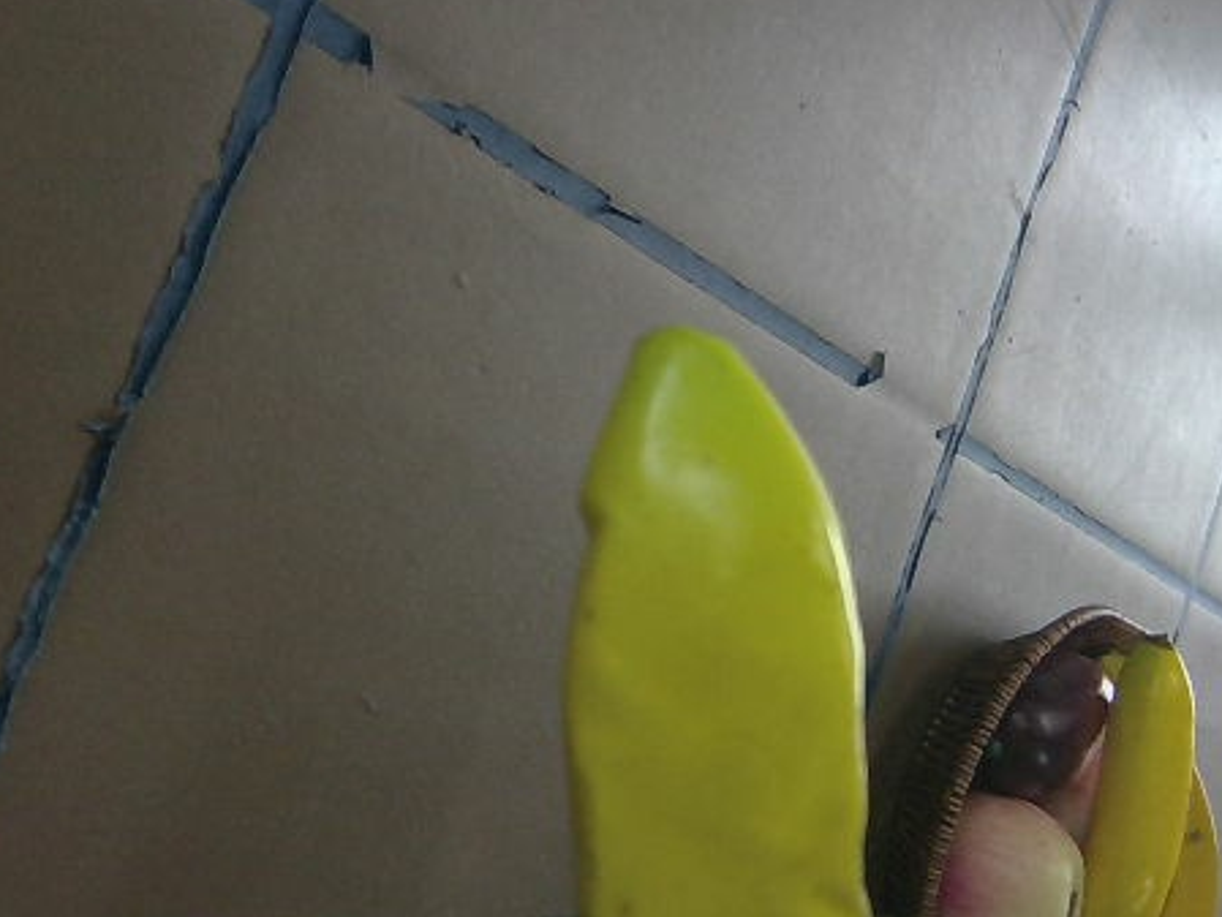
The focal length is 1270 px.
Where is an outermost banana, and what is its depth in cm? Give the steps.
Location: (1147, 771)
Edge pixels: (1097, 796), (1185, 813)
Apparent size = √((1185 - 1097)² + (813 - 796)²) = 90 px
True size ≈ 4.3 cm
Distance = focal length · true size / apparent size = 1270 · 4.3 / 90 = 60.7 cm
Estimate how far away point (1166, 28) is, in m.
0.693
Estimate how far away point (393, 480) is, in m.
0.362
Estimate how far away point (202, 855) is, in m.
0.339
